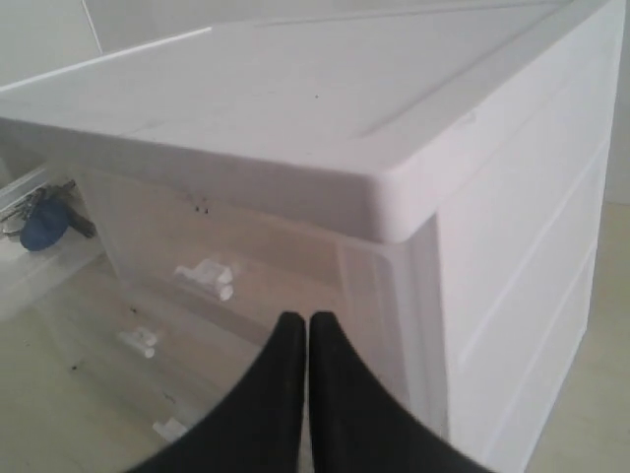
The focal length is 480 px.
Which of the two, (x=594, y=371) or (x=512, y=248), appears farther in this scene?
(x=594, y=371)

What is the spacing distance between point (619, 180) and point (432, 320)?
0.432 meters

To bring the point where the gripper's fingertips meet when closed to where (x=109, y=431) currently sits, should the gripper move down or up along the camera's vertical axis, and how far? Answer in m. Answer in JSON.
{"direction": "down", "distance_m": 0.117}

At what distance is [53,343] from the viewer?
0.450 m

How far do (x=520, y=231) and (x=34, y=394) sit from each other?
389 millimetres

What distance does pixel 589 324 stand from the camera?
0.365 metres

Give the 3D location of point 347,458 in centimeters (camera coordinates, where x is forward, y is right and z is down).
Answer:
(6.1, 0.4, 3.0)

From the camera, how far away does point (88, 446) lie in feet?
1.103

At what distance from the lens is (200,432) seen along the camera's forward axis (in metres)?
0.068

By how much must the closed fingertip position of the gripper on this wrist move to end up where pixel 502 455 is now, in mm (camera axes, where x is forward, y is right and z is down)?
(116, 91, 82)

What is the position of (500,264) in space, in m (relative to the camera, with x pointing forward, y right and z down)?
(0.185, 0.071, 0.017)

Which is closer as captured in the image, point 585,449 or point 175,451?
point 175,451

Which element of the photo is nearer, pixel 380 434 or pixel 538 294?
pixel 380 434

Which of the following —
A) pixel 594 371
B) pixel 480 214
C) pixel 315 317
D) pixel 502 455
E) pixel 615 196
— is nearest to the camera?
pixel 315 317

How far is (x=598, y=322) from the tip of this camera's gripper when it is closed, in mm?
328

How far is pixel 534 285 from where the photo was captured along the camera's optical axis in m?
0.226

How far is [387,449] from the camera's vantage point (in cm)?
6.4

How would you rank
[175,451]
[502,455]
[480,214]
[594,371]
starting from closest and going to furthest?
[175,451] < [480,214] < [502,455] < [594,371]

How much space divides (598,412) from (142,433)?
29.6 centimetres

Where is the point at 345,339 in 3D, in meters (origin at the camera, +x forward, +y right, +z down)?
(0.101, 0.006, 0.025)

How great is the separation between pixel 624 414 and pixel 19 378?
17.79 inches

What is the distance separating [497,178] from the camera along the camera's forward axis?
164mm

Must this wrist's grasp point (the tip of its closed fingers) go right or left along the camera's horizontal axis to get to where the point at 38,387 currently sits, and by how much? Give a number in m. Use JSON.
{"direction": "left", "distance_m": 0.223}

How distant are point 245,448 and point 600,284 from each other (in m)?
0.421

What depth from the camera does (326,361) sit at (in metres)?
0.091

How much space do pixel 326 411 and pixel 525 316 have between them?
177 mm

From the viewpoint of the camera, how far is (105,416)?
359mm
